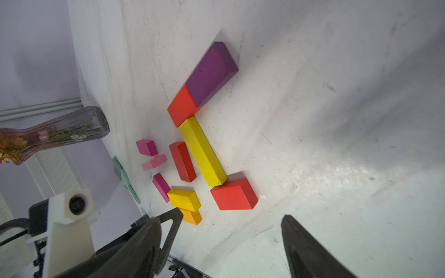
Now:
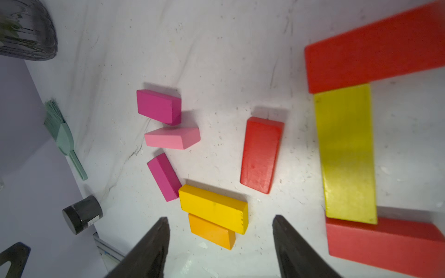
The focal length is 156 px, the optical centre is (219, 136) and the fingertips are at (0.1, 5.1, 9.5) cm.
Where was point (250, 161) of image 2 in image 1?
[178, 166]
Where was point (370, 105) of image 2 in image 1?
[199, 125]
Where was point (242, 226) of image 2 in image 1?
[192, 206]
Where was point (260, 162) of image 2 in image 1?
[181, 165]
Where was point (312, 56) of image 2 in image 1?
[170, 110]
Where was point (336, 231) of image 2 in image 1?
[215, 194]
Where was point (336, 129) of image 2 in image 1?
[190, 141]
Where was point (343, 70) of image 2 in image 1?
[179, 114]
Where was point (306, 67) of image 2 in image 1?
[170, 116]
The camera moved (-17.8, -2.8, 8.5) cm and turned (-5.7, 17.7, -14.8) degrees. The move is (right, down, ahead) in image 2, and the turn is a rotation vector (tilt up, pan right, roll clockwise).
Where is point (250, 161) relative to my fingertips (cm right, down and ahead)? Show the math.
In image 1: (178, 166)
Lens distortion: small
With the camera's turn undone = (178, 166) rotated by (5.7, -17.7, 14.8) degrees = (116, 134)
Shift in x = 116 - 250 = -134 px
Pixels from centre = 116 - 219 = -103 px
Depth = (focal length * move right - pixels from centre * move ahead) / shift = (156 * (-17.8) - (-103) * 8.5) / (-134) = (-2776.8 - (-875.5)) / (-134) = -1901.3 / (-134) = 14.2 cm
Right of the camera: about 2.8 cm
Down from the camera: about 2.1 cm
Offset = (right, down, depth) - fingertips = (2.8, 2.1, 14.2) - (0.1, 5.1, 9.5) = (2.7, -3.0, 4.7) cm
Between the fingers? no
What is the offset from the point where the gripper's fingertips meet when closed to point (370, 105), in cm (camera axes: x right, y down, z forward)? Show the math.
In image 1: (199, 125)
Lens distortion: small
With the camera's turn undone = (199, 125) rotated by (5.7, -17.7, 14.8) degrees = (152, 96)
Shift in x = 152 - 370 = -218 px
Pixels from centre = 152 - 219 = -67 px
Depth = (focal length * move right - pixels from centre * move ahead) / shift = (156 * (-17.8) - (-67) * 8.5) / (-218) = (-2776.8 - (-569.5)) / (-218) = -2207.3 / (-218) = 10.1 cm
Right of the camera: about 9.8 cm
Down from the camera: about -1.8 cm
Offset = (right, down, depth) - fingertips = (9.8, -1.8, 10.1) - (0.1, 5.1, 9.5) = (9.7, -6.9, 0.6) cm
Between the fingers? no
